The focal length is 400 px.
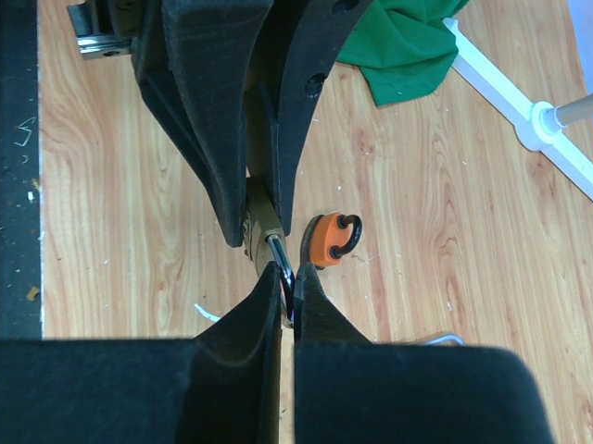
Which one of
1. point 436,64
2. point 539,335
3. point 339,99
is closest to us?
point 339,99

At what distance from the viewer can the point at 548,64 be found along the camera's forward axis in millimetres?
557

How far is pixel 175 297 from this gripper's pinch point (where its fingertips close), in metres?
0.17

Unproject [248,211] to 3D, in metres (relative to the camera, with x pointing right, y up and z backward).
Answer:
(-0.019, 0.004, -0.158)

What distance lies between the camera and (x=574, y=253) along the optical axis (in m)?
0.51

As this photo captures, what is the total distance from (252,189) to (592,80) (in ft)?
2.20

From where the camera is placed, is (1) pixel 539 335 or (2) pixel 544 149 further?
(2) pixel 544 149

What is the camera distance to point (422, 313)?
38.8 centimetres

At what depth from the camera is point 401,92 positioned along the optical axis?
0.42 meters

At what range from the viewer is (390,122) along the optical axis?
0.41 meters

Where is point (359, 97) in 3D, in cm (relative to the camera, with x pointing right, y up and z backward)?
(6.5, 12.6, -40.1)

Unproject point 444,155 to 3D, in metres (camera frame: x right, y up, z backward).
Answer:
(0.165, 0.074, -0.437)

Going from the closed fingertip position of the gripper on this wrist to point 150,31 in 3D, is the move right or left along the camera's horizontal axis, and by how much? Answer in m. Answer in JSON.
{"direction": "left", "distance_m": 0.039}

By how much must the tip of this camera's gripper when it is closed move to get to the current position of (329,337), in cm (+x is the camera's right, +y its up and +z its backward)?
(0.8, -0.4, 7.0)

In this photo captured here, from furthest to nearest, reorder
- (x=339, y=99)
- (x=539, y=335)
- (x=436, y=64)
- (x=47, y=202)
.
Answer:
1. (x=539, y=335)
2. (x=436, y=64)
3. (x=339, y=99)
4. (x=47, y=202)

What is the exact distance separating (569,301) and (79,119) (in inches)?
22.25

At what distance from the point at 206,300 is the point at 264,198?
172 mm

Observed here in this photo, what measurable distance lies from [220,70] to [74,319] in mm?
235

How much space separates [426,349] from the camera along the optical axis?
0.03 metres

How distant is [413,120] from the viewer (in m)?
0.43

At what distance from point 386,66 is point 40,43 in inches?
11.89

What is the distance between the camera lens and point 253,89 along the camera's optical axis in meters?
0.13

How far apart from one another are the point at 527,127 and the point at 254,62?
0.47 m

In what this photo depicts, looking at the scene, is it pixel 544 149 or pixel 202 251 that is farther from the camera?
pixel 544 149

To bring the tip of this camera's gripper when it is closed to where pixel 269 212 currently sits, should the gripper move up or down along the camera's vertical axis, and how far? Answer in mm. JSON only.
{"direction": "up", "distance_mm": 22}

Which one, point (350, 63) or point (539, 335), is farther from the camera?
point (539, 335)

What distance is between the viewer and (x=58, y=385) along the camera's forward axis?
3.2cm
